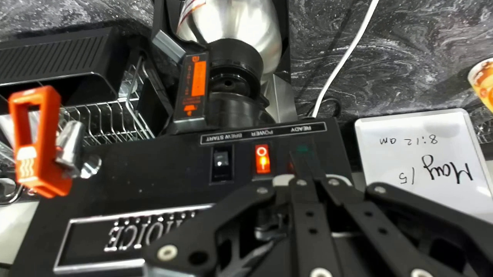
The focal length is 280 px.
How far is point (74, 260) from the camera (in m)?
0.164
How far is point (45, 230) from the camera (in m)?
0.178
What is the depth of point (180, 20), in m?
0.422
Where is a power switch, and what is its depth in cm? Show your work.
Position in the image: (263, 159)
Edges: (262, 144), (263, 174)
Size in the image = √((263 − 262)² + (174 − 144)²) = 30 px
Real size ≈ 2.2 cm
Depth = focal length × real size / size in the image = 280 × 2.2 / 30 = 20.5 cm
